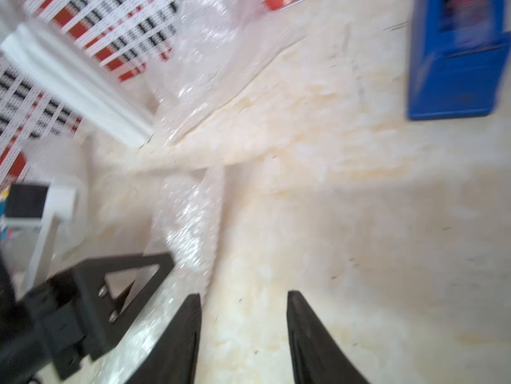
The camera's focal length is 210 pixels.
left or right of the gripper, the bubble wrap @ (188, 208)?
left
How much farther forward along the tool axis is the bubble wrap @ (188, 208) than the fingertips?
~0.137 m
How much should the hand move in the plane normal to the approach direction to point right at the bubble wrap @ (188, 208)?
0.058 m left, 0.034 m down
